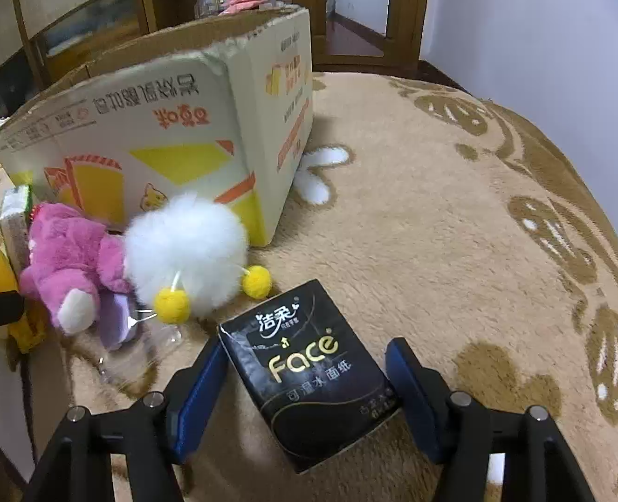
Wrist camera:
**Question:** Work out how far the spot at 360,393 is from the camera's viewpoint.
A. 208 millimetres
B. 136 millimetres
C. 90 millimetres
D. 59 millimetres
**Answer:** C

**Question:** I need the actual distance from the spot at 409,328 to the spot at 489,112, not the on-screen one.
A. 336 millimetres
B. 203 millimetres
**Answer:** A

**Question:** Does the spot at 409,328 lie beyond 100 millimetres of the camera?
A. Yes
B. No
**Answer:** A

